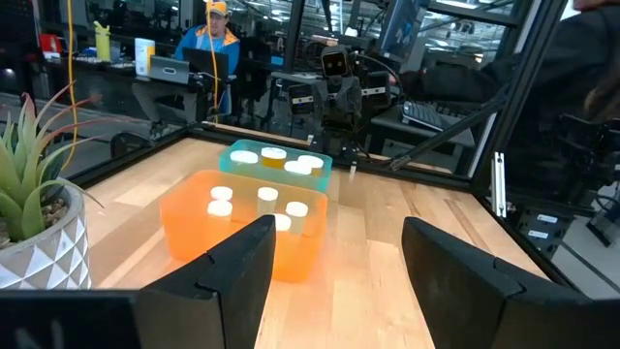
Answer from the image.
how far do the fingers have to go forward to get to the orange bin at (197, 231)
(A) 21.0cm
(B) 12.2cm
A
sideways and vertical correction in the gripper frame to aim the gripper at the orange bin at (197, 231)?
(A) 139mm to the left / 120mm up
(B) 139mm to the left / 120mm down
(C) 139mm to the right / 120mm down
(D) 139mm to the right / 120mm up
B
